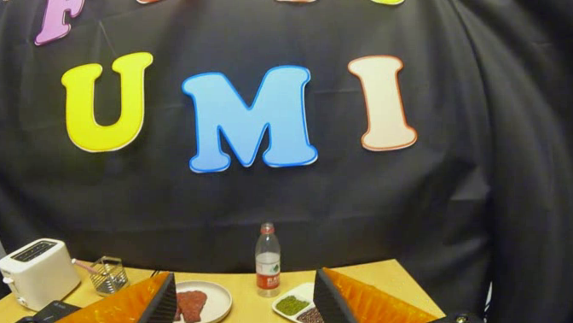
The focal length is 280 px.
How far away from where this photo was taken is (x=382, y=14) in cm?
70.1

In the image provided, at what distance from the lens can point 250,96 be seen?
27.45 inches

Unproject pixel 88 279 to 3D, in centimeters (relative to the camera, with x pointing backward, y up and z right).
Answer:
(-57.6, -40.4, -56.3)

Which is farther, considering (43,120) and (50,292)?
(43,120)

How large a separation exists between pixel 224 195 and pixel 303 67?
0.44 meters

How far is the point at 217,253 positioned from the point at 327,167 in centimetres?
41.2

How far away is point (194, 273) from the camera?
72.5 centimetres

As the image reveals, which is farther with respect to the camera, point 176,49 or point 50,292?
point 176,49

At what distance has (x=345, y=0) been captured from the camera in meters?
0.70

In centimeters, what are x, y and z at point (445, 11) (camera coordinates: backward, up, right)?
(-69.6, 57.4, 58.6)

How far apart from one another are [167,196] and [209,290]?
0.31 metres

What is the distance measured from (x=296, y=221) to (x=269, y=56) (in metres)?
0.51

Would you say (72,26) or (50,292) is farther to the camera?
(72,26)

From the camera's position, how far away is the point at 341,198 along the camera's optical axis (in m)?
0.73

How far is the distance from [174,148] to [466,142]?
2.860 ft

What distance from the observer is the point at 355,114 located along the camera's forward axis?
71.9cm

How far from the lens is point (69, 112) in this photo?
24.67 inches

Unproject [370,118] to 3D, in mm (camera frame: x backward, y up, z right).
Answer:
(-721, 132, 233)

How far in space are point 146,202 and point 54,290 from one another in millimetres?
397

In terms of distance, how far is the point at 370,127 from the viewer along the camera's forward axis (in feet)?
2.37

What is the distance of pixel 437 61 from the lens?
0.71 metres
